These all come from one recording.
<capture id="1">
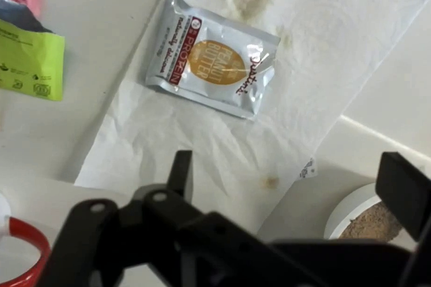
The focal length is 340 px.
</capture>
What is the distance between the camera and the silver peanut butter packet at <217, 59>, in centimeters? approximately 26.6 cm
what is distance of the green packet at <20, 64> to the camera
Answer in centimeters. approximately 24.0 cm
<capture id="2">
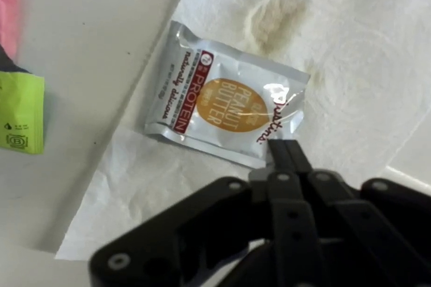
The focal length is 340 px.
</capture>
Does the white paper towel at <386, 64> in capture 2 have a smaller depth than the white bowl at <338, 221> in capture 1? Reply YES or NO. YES
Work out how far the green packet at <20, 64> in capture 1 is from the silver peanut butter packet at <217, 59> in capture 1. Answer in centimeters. approximately 14.0 cm
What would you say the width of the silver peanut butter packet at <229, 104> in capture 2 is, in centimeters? approximately 6.8 cm
